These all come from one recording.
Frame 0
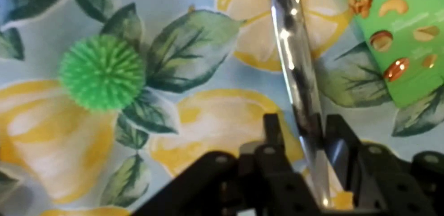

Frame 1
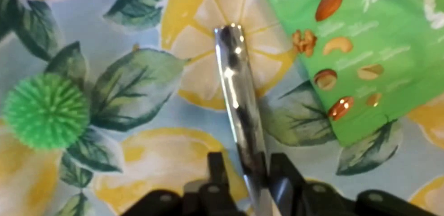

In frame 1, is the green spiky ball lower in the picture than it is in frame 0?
Yes.
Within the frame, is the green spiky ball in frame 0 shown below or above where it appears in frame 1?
Above.
